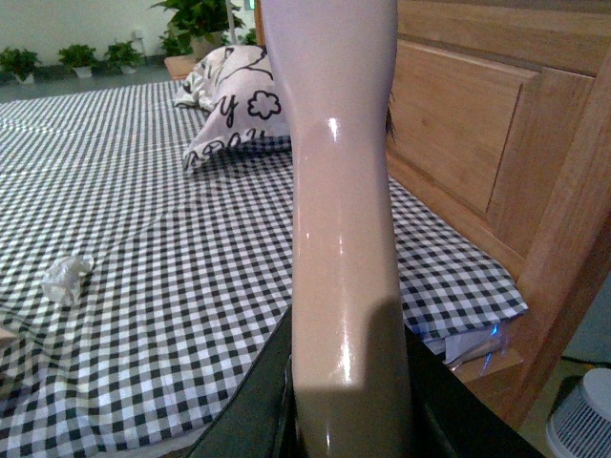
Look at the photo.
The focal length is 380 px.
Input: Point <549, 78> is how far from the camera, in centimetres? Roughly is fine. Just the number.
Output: 41
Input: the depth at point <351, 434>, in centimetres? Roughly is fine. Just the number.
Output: 7
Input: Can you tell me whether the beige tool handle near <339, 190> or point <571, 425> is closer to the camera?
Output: beige tool handle near <339, 190>
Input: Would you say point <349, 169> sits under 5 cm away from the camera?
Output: no
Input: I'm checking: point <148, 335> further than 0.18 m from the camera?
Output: yes
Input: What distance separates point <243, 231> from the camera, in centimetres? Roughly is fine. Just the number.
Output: 62
